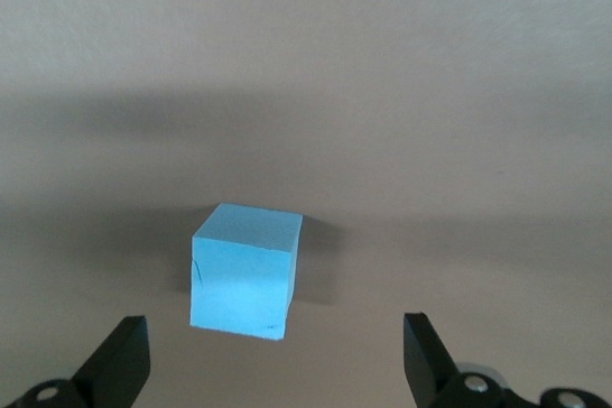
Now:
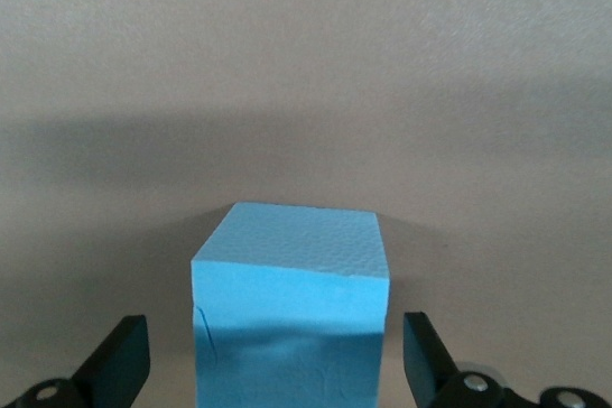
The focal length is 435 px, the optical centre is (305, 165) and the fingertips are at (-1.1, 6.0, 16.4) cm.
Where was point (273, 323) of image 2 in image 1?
[233, 273]
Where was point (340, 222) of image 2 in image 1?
[278, 219]
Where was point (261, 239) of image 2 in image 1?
[232, 227]
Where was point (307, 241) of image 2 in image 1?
[256, 230]
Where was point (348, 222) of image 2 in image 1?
[283, 220]
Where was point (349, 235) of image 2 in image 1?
[280, 228]
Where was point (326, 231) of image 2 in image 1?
[268, 224]
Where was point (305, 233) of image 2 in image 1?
[256, 225]
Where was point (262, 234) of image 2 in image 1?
[233, 224]
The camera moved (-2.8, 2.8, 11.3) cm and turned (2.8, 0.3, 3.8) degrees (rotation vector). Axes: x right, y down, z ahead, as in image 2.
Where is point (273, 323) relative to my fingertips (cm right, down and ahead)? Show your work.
In image 1: (233, 273)
Lens distortion: small
With the camera's turn undone = (233, 273) rotated by (-2.8, -0.3, -3.8) degrees = (238, 301)
Shift in x = 238 - 273 = -35 px
Pixels from centre = 238 - 305 = -67 px
Depth = (focal length · move right - pixels from centre · move ahead) / shift = (435 · (-2.8) - (-67) · 11.3) / (-35) = (-1218 - (-757.1)) / (-35) = -460.9 / (-35) = 13.2 cm
Right of the camera = (x - centre x) · depth / focal length = (273 - 305) · 13.2 / 435 = -1.0 cm
Down from the camera = (y - centre y) · depth / focal length = (323 - 165) · 13.2 / 435 = 4.8 cm
Offset = (right, down, depth) - fingertips = (-1.0, 4.8, 13.2) - (-1.1, 6.0, 16.4) = (0.1, -1.2, -3.2) cm
Would the fingertips close on that exact spot? maybe
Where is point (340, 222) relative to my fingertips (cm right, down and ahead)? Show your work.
In image 1: (278, 219)
Lens distortion: small
With the camera's turn undone = (278, 219) rotated by (-2.8, -0.3, -3.8) degrees = (280, 243)
Shift in x = 280 - 340 = -60 px
Pixels from centre = 280 - 305 = -25 px
Depth = (focal length · move right - pixels from centre · move ahead) / shift = (435 · (-2.8) - (-25) · 11.3) / (-60) = (-1218 - (-282.5)) / (-60) = -935.5 / (-60) = 15.6 cm
Right of the camera = (x - centre x) · depth / focal length = (340 - 305) · 15.6 / 435 = 1.3 cm
Down from the camera = (y - centre y) · depth / focal length = (222 - 165) · 15.6 / 435 = 2.0 cm
Offset = (right, down, depth) - fingertips = (1.3, 2.0, 15.6) - (-1.1, 6.0, 16.4) = (2.4, -4.0, -0.8) cm
Would the fingertips close on that exact spot? no
